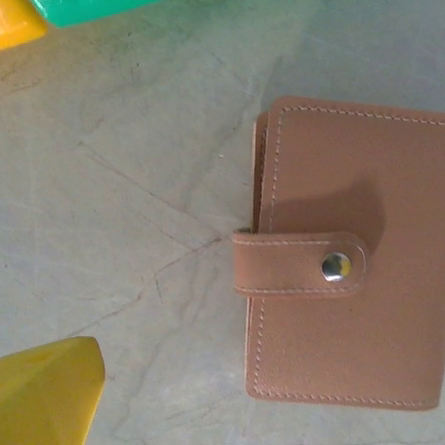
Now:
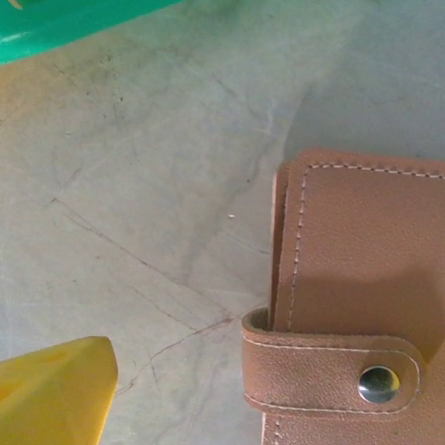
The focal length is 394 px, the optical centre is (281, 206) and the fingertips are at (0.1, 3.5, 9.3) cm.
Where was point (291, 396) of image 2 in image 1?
[272, 282]
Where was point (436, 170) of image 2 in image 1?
[371, 110]
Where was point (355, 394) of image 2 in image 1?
[319, 276]
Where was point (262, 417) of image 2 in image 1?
[250, 305]
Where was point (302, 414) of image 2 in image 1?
[281, 296]
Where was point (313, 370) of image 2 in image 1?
[288, 260]
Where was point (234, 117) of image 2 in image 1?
[224, 80]
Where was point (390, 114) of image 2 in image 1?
[338, 80]
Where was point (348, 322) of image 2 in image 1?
[313, 223]
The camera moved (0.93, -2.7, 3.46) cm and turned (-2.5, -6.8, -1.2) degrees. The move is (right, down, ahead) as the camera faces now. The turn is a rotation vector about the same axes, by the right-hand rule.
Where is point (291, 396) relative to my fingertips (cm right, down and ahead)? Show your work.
In image 1: (272, 282)
Lens distortion: small
Corrected for the turn = (272, 282) rotated by (2.5, 6.8, 1.2) degrees = (317, 265)
Parallax in y = 265 - 396 = -131 px
Pixels from centre = 265 - 206 = 59 px
Depth = (focal length * move down - pixels from centre * move ahead) / parallax = (394 * (-2.7) - 59 * 3.46) / (-131) = (-1063.8 - 204.14) / (-131) = -1267.94 / (-131) = 9.7 cm
Right of the camera = (x - centre x) * depth / focal length = (291 - 281) * 9.7 / 394 = 0.2 cm
Down from the camera = (y - centre y) * depth / focal length = (396 - 206) * 9.7 / 394 = 4.7 cm
Offset = (right, down, depth) - fingertips = (0.2, 4.7, 9.7) - (0.1, 3.5, 9.3) = (0.1, 1.2, 0.4) cm
If I closed now, would that point be between the fingertips? maybe
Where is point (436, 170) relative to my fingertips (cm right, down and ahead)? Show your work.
In image 1: (371, 110)
Lens distortion: small
Corrected for the turn = (371, 110) rotated by (2.5, 6.8, 1.2) degrees = (426, 90)
Parallax in y = 90 - 170 = -80 px
Pixels from centre = 90 - 206 = -116 px
Depth = (focal length * move down - pixels from centre * move ahead) / parallax = (394 * (-2.7) - (-116) * 3.46) / (-80) = (-1063.8 - (-401.36)) / (-80) = -662.44 / (-80) = 8.3 cm
Right of the camera = (x - centre x) * depth / focal length = (436 - 281) * 8.3 / 394 = 3.3 cm
Down from the camera = (y - centre y) * depth / focal length = (170 - 206) * 8.3 / 394 = -0.8 cm
Offset = (right, down, depth) - fingertips = (3.3, -0.8, 8.3) - (0.1, 3.5, 9.3) = (3.2, -4.3, -1.0) cm
If I closed now, would that point be between the fingertips? no
